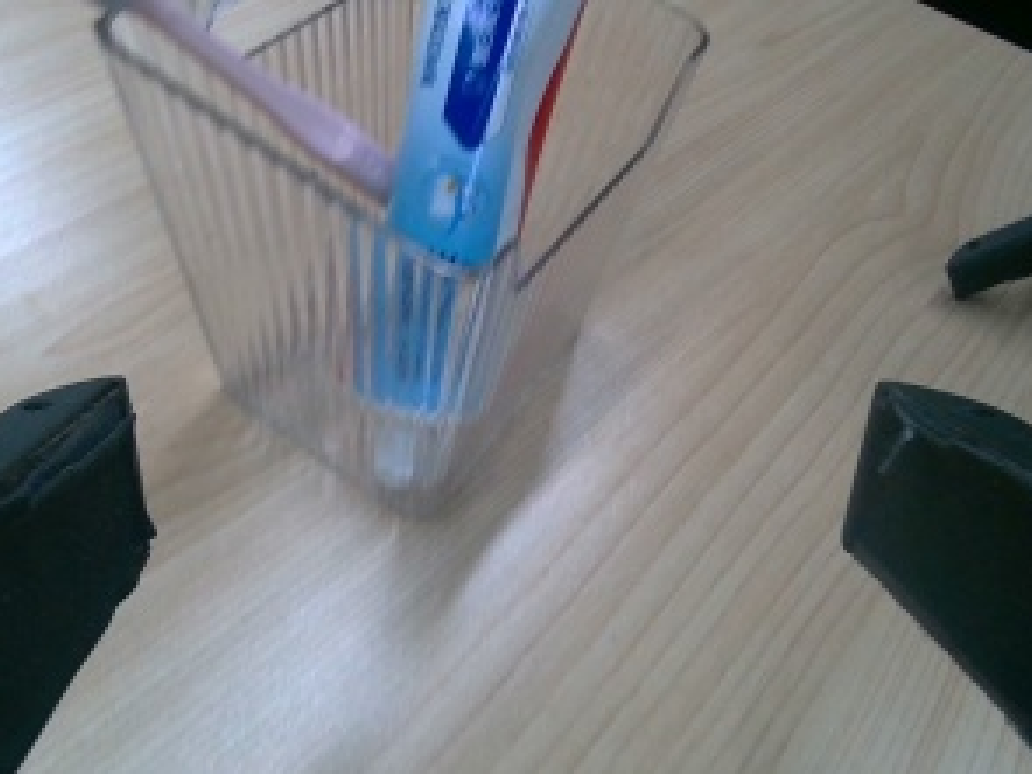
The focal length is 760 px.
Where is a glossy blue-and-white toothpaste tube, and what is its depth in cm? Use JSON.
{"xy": [495, 43], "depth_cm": 16.4}
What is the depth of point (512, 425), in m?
0.240
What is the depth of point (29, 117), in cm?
30.0
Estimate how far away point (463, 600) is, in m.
0.207
